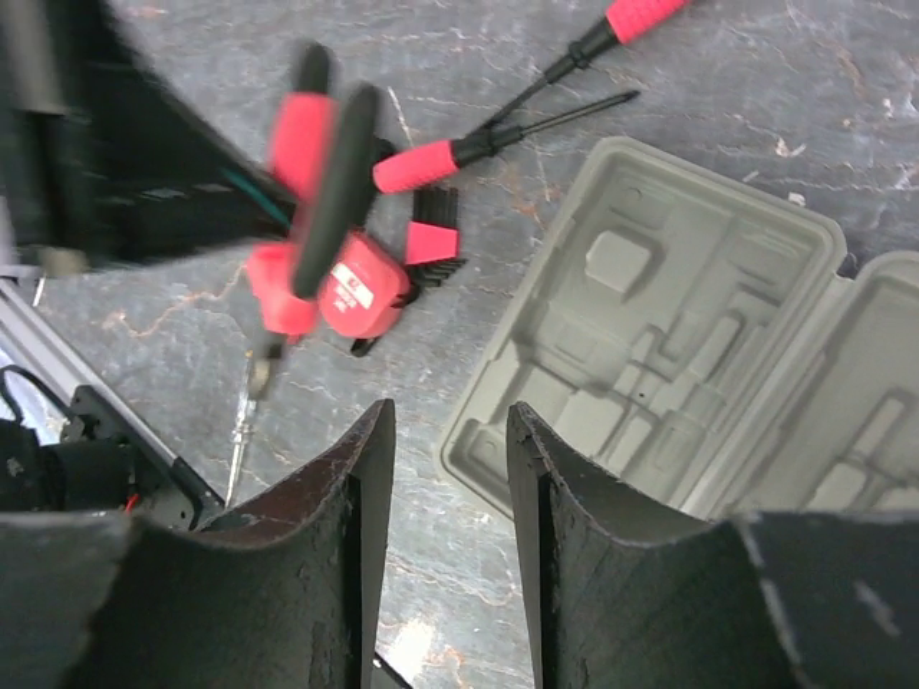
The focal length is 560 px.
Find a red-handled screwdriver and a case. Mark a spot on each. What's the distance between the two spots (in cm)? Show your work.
Red-handled screwdriver: pixel (412, 168), depth ≈ 34.0 cm
Case: pixel (684, 333), depth ≈ 27.4 cm
Difference in the image plane ≈ 17.1 cm
Depth difference = 34.0 − 27.4 = 6.6 cm
Total distance = √(difference in the image plane² + depth difference²) = √(17.1² + 6.6²) = 18.3 cm
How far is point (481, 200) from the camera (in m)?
0.340
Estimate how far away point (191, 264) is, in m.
0.469
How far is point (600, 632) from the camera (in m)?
0.061
